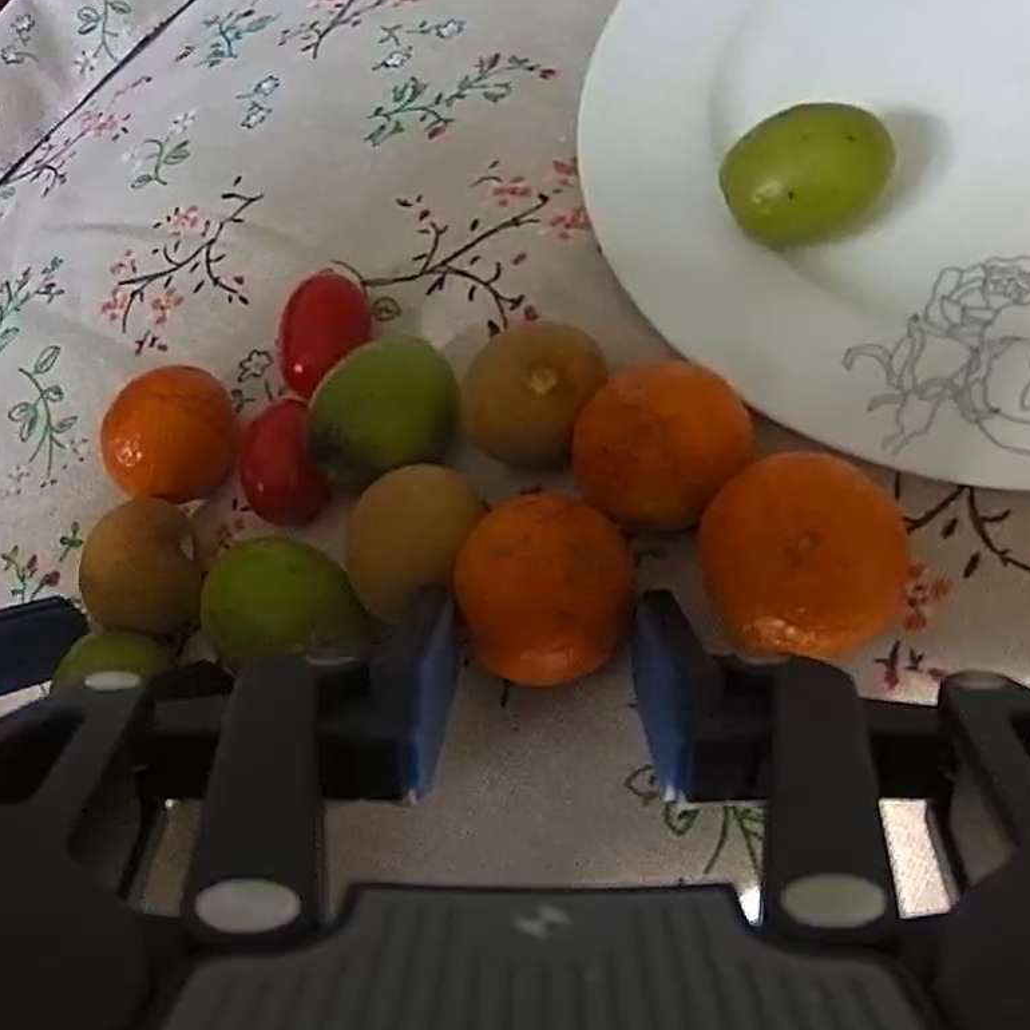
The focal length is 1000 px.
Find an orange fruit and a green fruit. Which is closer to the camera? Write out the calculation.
Orange fruit: pixel (801, 539), depth ≈ 14.4 cm
Green fruit: pixel (808, 170), depth ≈ 18.3 cm
Compare the depths: 14.4 < 18.3
Closer to the camera: orange fruit
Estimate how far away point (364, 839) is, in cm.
16.5
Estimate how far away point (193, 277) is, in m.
0.261
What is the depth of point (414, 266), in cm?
23.6
